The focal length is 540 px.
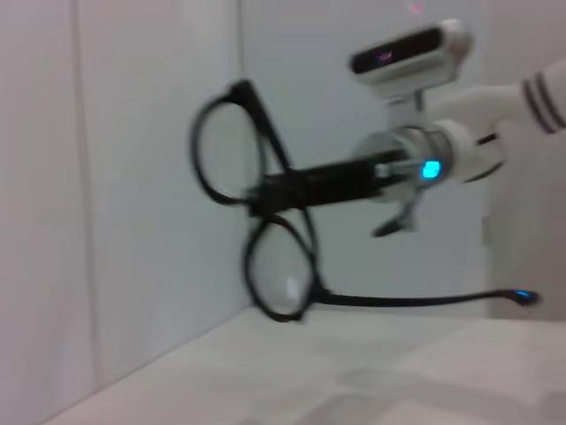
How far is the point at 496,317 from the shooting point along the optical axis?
81.8cm

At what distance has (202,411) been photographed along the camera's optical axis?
21.62 inches

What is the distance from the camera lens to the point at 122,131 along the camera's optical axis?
2.115 feet

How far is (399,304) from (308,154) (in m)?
0.289

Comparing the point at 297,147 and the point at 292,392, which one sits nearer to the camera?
the point at 292,392

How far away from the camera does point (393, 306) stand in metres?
0.859

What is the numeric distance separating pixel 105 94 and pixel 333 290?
494mm

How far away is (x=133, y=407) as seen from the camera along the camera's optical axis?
56.5cm

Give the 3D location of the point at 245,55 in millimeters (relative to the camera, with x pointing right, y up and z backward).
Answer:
(-56, 282, -952)

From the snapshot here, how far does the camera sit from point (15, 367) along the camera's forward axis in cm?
50.3

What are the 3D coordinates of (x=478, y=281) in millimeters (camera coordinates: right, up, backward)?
(303, -100, -820)

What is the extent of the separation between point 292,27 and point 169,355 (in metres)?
0.564

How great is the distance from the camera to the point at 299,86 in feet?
3.003

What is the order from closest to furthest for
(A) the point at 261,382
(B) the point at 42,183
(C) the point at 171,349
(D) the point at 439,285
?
(B) the point at 42,183 → (A) the point at 261,382 → (C) the point at 171,349 → (D) the point at 439,285

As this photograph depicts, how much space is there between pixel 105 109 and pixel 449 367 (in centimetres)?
49.7

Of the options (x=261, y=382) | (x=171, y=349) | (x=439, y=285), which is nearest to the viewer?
(x=261, y=382)

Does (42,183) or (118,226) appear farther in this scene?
(118,226)

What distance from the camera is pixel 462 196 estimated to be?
0.819 m

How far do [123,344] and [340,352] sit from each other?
10.68 inches

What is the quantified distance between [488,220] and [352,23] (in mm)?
375

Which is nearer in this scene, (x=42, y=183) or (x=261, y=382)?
(x=42, y=183)

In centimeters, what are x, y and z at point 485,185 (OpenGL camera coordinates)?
(31.1, 4.4, -80.9)

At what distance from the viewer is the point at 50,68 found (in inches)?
21.52
